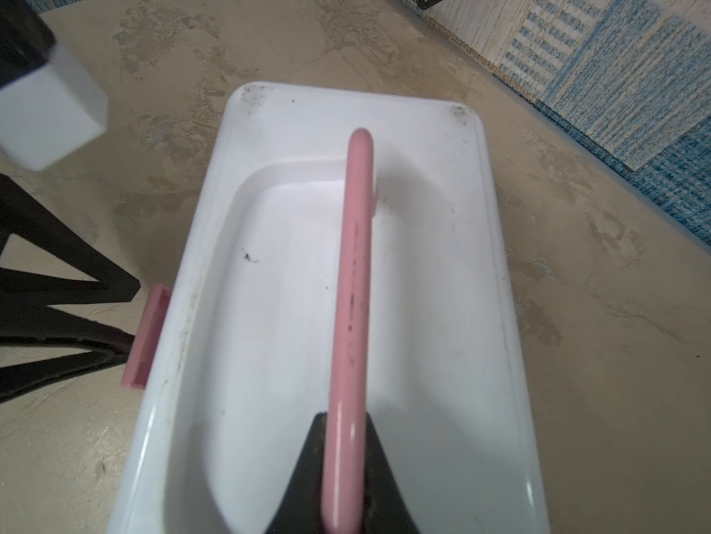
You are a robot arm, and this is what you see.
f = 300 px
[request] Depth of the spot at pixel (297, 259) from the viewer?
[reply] Along the camera's viewing axis, the spot at pixel (297, 259) is 13.2 centimeters out.
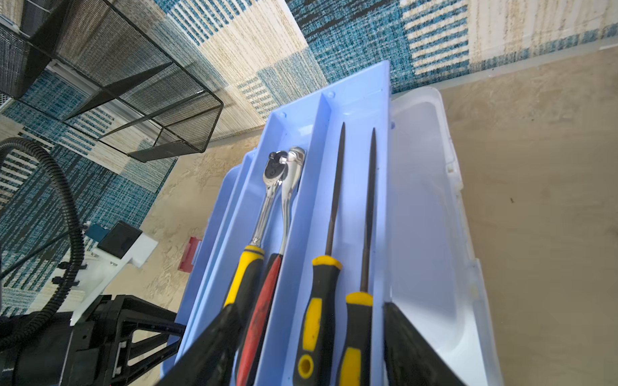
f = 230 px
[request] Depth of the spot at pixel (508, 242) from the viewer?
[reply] Along the camera's viewing axis, the spot at pixel (508, 242) is 19.9 centimeters out.
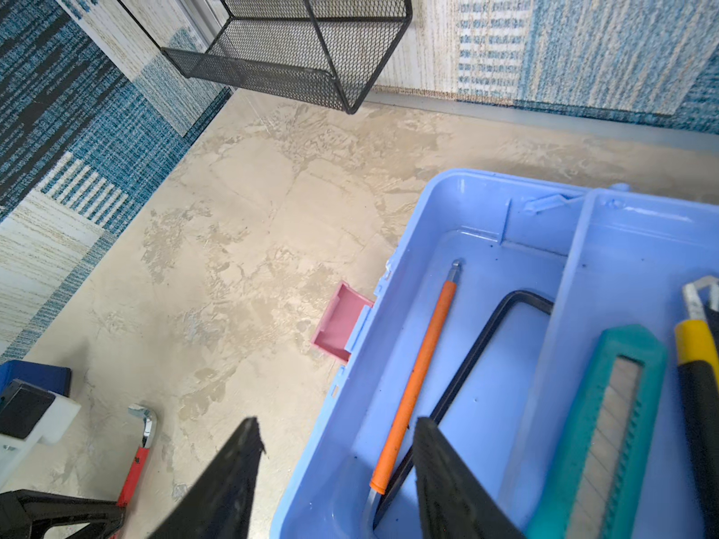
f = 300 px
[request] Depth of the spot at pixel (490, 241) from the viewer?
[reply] Along the camera's viewing axis, the spot at pixel (490, 241) is 27.9 centimeters out.
